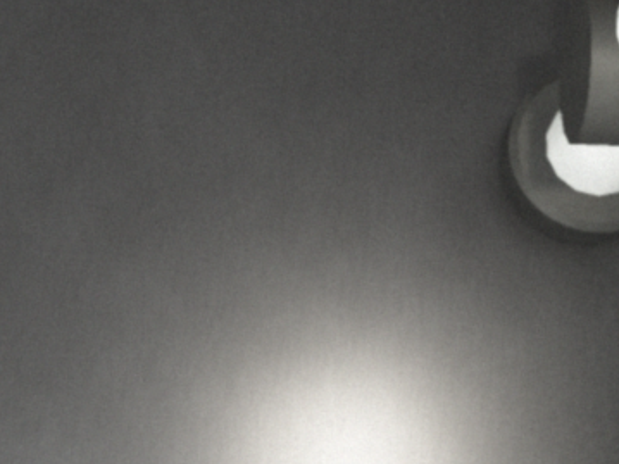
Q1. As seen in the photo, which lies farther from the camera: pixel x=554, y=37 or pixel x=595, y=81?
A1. As for pixel x=554, y=37 and pixel x=595, y=81, the farther away is pixel x=554, y=37.

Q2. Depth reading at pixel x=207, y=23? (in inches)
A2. The camera sees pixel x=207, y=23 at a depth of 33.3 inches.

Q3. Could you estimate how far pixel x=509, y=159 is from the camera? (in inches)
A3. The camera sees pixel x=509, y=159 at a depth of 31.7 inches.

